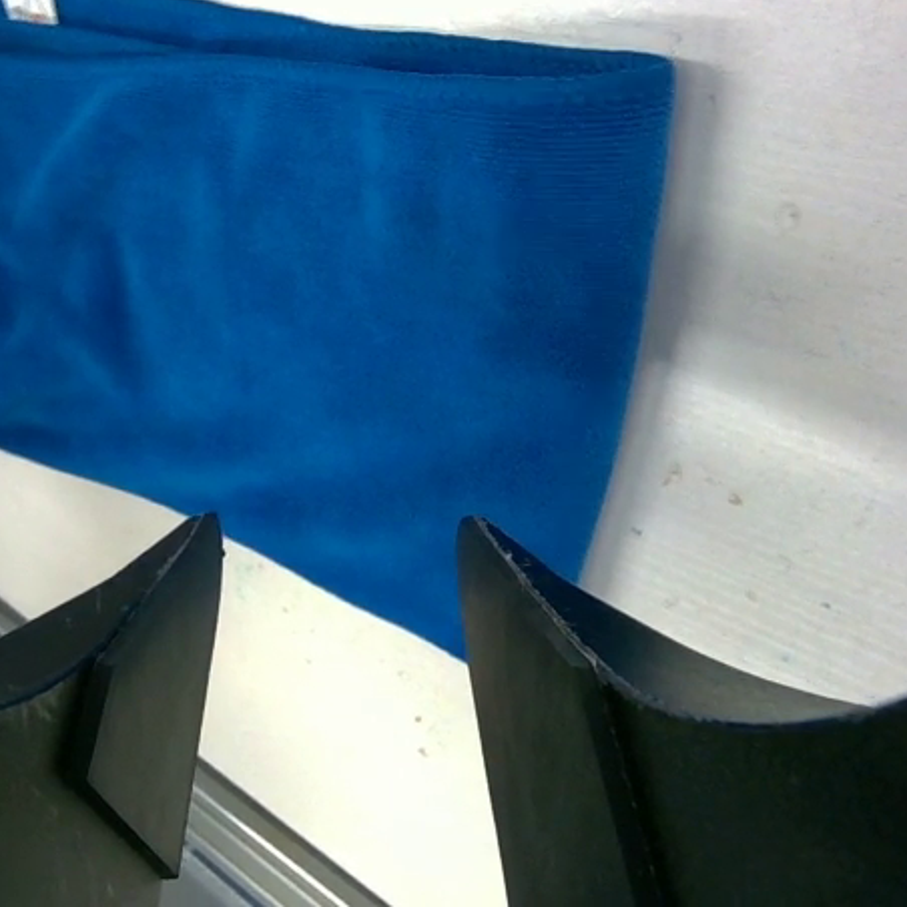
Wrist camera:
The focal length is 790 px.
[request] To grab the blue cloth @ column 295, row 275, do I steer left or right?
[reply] Left.
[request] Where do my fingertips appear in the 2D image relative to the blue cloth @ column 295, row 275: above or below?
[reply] Below.
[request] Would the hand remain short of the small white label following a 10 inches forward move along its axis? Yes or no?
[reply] No.
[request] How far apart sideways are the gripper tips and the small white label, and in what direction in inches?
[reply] Left: 4.1 inches.
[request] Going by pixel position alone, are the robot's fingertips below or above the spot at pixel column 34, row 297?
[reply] Below.
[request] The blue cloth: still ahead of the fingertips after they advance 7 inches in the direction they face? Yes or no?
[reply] No.
